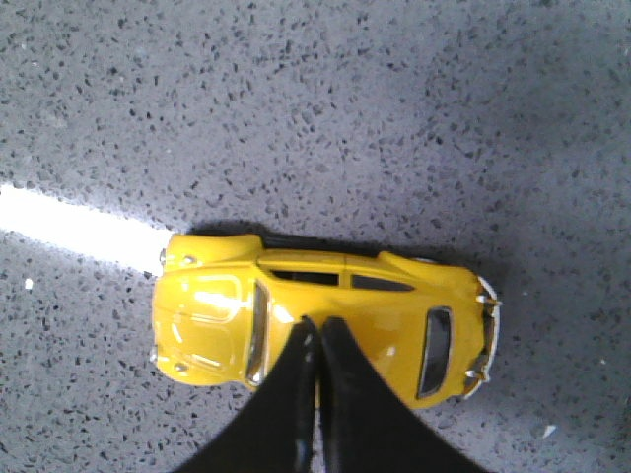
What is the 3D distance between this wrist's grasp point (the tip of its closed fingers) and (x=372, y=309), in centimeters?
2.0

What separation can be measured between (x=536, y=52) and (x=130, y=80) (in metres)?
0.133

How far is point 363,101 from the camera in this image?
0.526 feet

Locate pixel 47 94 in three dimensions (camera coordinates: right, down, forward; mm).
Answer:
(-91, -44, 163)

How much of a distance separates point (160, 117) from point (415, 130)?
3.36 inches

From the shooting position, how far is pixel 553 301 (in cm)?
16.4

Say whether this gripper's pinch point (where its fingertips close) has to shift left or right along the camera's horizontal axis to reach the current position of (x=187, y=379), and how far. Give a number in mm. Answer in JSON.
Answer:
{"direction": "left", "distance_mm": 39}

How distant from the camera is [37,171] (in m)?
0.165

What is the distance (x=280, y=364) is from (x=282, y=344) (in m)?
0.038

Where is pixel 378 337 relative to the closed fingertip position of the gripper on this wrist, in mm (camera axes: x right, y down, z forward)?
(15, -2, 12)

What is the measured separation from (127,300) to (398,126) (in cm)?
11.0

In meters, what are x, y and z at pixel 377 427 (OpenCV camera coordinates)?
(0.009, 0.030, 0.072)

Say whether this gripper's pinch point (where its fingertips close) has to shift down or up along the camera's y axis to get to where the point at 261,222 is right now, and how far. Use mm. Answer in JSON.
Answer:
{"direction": "up", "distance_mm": 33}

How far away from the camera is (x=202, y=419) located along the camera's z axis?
0.171 meters

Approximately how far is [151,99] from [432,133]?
9.4 centimetres

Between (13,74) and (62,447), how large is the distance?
131 mm

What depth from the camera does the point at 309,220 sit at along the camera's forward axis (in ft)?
0.538

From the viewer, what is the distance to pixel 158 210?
6.50 inches

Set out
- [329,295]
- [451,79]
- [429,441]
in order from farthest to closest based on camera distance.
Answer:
[451,79], [329,295], [429,441]

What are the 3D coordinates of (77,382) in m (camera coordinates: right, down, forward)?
(-0.085, 0.055, 0.171)

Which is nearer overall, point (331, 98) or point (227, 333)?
point (227, 333)

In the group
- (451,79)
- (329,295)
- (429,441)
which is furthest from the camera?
(451,79)

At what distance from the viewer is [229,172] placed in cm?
16.3

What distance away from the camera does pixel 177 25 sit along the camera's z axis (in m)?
0.160

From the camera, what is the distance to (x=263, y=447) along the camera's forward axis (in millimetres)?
67

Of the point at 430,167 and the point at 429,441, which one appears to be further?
the point at 430,167

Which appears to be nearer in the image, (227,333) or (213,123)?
(227,333)
